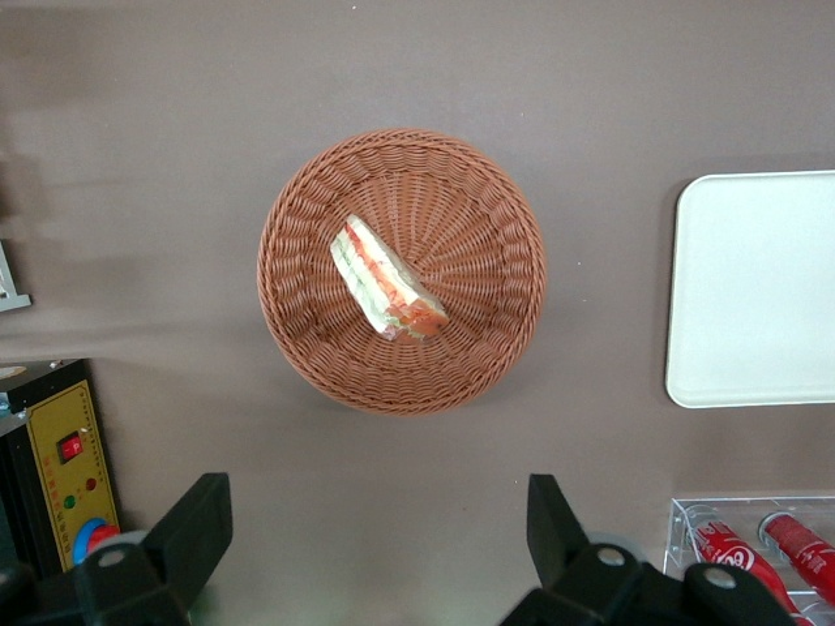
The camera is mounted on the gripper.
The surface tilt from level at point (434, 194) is 2 degrees.
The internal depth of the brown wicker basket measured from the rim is 1.8 in.
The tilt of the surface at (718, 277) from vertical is 90 degrees.
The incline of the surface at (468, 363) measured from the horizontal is 57 degrees.
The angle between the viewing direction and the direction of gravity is 11 degrees.
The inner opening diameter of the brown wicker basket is 10.7 in.
